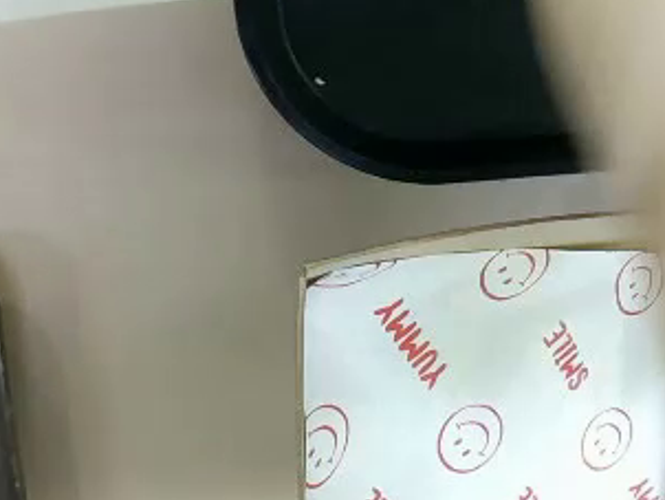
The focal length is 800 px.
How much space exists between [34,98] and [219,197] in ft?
0.33

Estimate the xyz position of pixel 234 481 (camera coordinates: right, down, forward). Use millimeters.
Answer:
(-47, 109, 366)

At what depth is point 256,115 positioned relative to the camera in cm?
36.2

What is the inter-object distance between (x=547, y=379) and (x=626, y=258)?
3.5 cm

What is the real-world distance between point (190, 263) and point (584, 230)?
22.4cm

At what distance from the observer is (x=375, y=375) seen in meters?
0.16

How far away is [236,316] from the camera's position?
1.195ft

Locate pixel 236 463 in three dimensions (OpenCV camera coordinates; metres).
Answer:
(-0.045, 0.100, 0.366)

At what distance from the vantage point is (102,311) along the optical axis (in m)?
0.36

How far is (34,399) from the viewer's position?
356mm

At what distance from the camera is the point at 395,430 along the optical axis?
16.8cm

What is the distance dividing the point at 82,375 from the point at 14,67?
0.15 m

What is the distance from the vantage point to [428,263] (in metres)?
0.16

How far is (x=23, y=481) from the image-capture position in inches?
13.85

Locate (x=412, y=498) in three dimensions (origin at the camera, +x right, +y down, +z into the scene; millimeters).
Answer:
(18, 55, 172)

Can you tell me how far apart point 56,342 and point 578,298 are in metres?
0.26

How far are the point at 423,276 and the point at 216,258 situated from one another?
0.21m

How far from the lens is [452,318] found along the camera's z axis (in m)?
0.17
